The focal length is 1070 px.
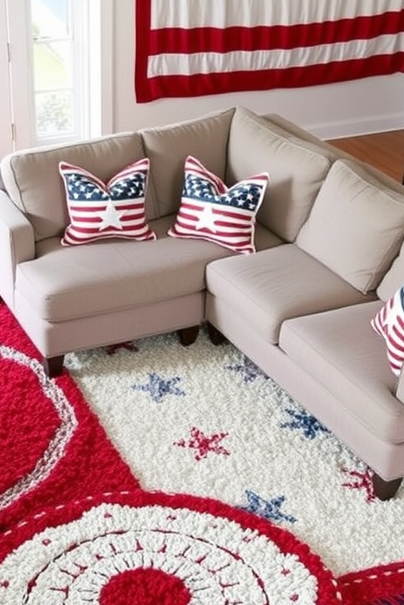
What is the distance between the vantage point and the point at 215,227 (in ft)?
16.4

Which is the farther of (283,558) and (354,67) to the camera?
(354,67)

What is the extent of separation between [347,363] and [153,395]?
3.06ft

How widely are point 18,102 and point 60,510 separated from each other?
3516 millimetres

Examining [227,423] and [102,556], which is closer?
[102,556]

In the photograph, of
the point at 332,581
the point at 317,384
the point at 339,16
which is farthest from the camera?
the point at 339,16

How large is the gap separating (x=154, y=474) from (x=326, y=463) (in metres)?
0.69

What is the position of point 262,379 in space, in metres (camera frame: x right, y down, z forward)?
(0.27, 0.35, 4.82)

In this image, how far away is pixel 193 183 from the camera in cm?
510

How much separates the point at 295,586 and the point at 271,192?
2.12 m

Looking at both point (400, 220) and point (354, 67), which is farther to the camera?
point (354, 67)

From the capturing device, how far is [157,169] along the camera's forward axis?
5.25m

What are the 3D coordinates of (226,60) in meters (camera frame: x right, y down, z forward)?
(0.15, -1.54, 7.02)

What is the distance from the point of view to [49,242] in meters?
4.98

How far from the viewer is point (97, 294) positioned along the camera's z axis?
4633 mm

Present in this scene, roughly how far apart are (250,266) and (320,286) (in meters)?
0.33

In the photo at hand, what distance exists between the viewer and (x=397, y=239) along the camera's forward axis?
15.2ft

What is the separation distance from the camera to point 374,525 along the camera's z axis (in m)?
3.97

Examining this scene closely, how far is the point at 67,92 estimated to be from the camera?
7.01 meters

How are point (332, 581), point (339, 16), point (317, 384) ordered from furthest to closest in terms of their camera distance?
1. point (339, 16)
2. point (317, 384)
3. point (332, 581)

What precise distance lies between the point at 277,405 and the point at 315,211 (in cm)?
94

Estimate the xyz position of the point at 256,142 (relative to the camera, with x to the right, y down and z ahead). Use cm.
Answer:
(26, -76, 528)

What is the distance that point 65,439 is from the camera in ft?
14.1
